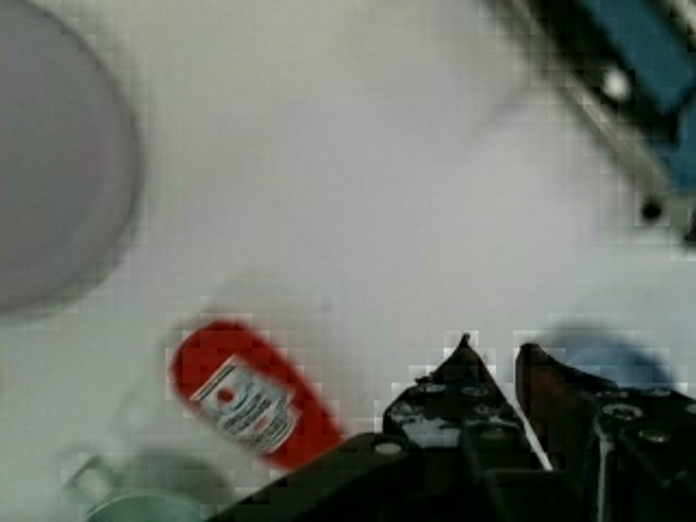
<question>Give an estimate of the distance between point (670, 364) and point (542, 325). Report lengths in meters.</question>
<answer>about 0.105 meters</answer>
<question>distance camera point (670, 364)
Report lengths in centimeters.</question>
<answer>about 47.7 centimeters</answer>
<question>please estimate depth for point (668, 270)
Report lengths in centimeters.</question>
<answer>about 47.3 centimeters</answer>
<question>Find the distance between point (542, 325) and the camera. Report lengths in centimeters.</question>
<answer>about 45.9 centimeters</answer>
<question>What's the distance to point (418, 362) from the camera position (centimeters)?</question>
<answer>about 45.0 centimeters</answer>
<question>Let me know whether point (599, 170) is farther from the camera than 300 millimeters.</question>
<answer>yes</answer>
